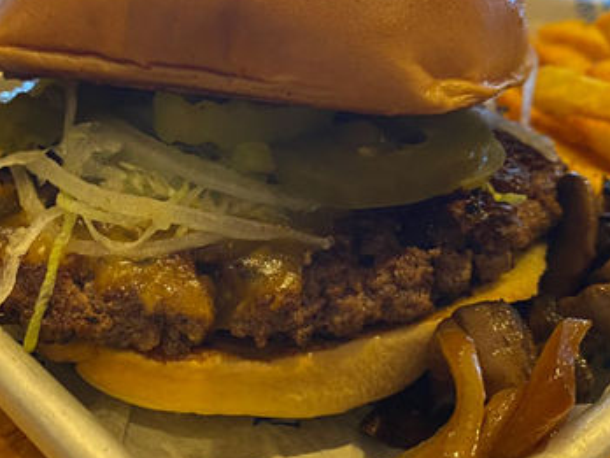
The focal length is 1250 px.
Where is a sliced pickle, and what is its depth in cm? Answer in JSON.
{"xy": [390, 160], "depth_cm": 23.9}
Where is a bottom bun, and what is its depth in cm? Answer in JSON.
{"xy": [283, 371], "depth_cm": 23.4}
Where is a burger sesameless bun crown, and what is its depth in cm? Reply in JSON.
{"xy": [265, 13], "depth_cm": 22.4}
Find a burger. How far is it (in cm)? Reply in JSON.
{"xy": [244, 162], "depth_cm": 24.3}
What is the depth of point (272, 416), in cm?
23.7
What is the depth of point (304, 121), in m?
0.244
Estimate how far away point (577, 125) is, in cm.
33.5
